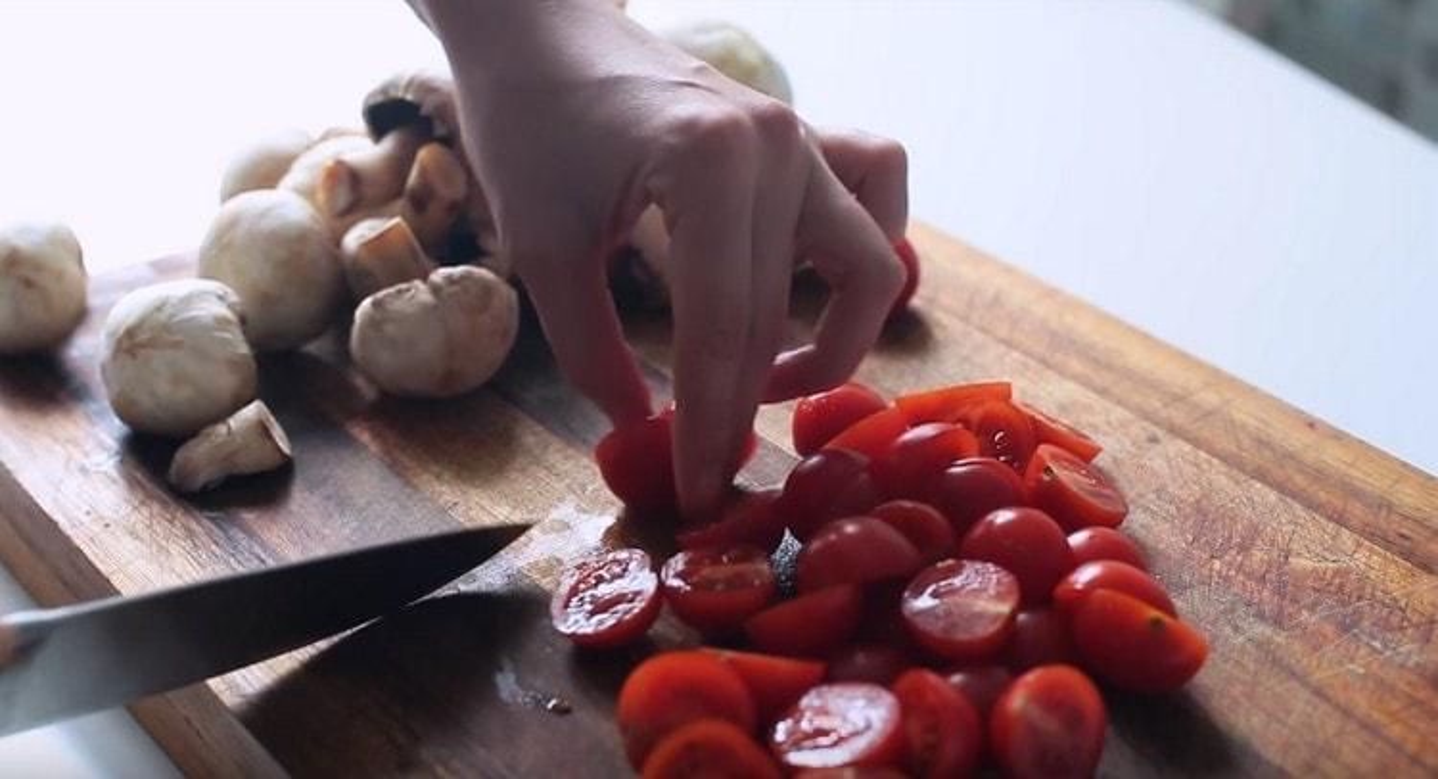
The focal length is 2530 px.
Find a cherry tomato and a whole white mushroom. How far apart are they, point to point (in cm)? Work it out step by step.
Cherry tomato: at (679, 699), depth ≈ 50.5 cm
Whole white mushroom: at (436, 332), depth ≈ 61.1 cm
Difference in the image plane ≈ 9.7 cm
Depth difference = 61.1 - 50.5 = 10.6 cm
Total distance = sqrt(difference in the image plane^2 + depth difference^2) = sqrt(9.7^2 + 10.6^2) = 14.4 cm
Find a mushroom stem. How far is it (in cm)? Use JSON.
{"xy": [231, 449], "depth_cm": 58.7}
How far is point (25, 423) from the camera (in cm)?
60.7
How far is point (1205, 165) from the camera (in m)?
0.78
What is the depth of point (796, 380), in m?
0.58
